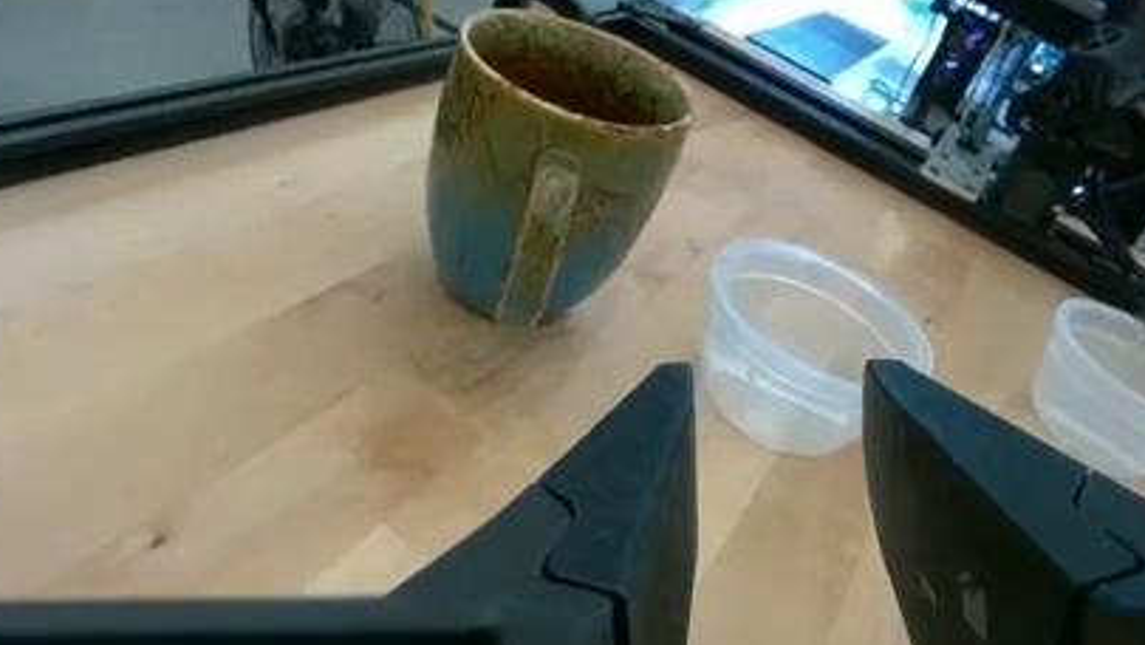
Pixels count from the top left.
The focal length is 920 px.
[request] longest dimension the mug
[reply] Roughly 13.6 centimetres
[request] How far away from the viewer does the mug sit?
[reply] Roughly 31.7 centimetres
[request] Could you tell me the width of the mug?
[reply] Roughly 9.0 centimetres
